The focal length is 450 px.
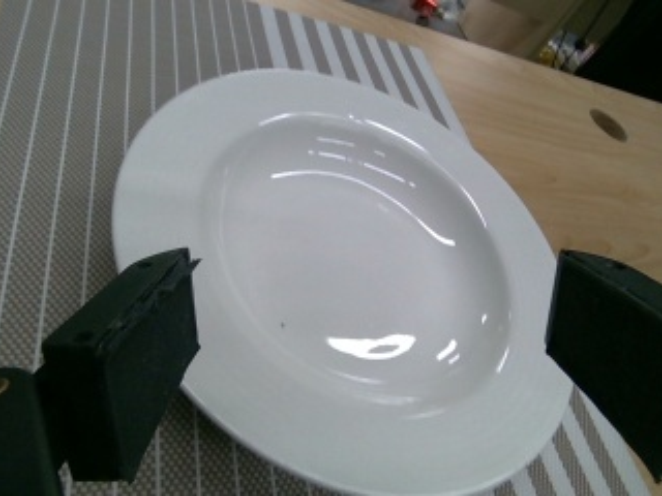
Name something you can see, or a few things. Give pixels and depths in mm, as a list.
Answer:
- plate [329, 257]: 223 mm

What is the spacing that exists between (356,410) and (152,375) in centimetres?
9.7

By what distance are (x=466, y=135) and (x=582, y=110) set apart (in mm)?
215

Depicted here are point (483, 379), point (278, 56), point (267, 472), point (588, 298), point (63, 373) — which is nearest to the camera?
point (63, 373)

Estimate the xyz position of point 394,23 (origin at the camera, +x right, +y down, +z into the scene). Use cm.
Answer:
(5.8, -20.6, 41.0)

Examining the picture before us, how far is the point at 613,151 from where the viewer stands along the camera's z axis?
441 mm

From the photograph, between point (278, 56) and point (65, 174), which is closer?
point (65, 174)

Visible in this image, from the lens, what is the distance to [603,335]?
0.080 m

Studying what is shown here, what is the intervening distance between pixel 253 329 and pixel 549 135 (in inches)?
13.90

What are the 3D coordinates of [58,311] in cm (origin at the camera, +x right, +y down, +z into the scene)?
(-9.9, 2.3, 16.2)

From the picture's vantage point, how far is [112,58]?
24.1 cm

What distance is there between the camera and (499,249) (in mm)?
232

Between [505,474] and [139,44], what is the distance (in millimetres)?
277

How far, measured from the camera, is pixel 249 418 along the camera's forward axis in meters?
0.131

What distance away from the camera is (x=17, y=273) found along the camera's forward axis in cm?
16.4

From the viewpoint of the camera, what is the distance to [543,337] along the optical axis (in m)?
0.201

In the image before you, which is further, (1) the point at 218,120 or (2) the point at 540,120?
(2) the point at 540,120

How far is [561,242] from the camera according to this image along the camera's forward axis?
0.312 meters
